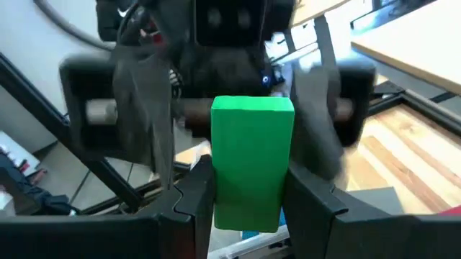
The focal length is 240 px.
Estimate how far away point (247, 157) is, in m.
0.089
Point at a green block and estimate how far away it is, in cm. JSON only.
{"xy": [252, 119], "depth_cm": 8.2}
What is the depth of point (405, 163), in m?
0.424
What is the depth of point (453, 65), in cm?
51.4
